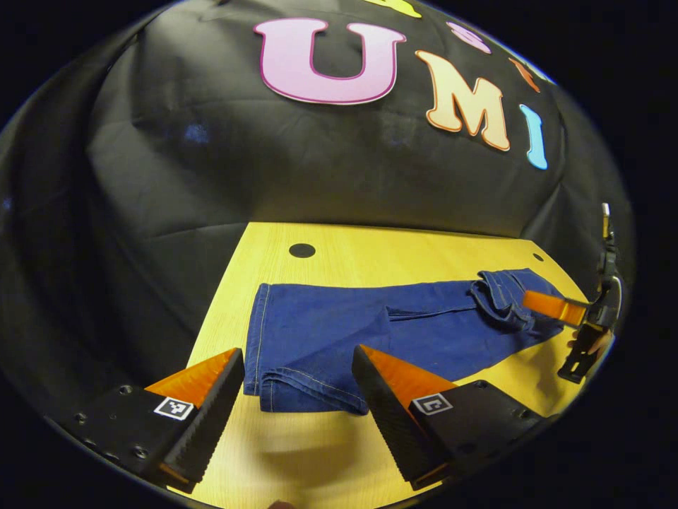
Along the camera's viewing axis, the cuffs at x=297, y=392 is 188 mm out.
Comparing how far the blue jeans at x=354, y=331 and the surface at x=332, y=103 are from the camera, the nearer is the blue jeans at x=354, y=331.
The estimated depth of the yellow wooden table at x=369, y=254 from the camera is 485 mm.
